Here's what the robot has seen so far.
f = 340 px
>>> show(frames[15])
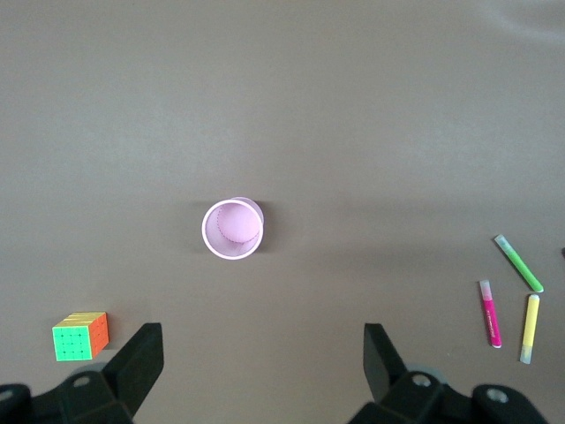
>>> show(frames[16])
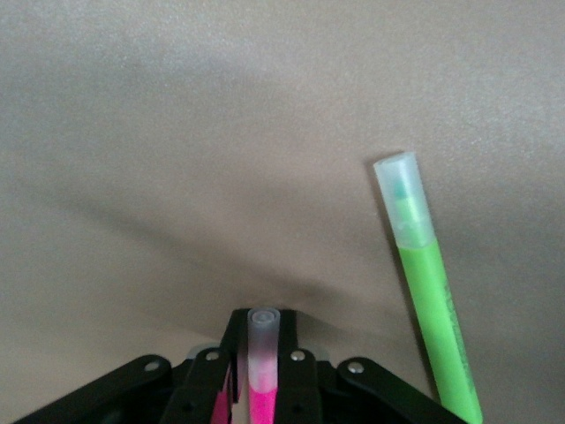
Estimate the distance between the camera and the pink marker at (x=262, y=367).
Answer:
0.154 m.
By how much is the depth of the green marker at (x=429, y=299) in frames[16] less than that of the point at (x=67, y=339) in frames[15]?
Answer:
0.422 m.
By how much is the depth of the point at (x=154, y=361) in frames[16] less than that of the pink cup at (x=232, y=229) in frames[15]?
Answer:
0.483 m.
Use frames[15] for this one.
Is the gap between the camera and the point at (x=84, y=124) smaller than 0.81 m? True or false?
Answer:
True.
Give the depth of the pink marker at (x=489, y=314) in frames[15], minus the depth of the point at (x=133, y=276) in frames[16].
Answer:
0.468 m.
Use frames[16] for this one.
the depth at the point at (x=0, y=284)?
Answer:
0.166 m.
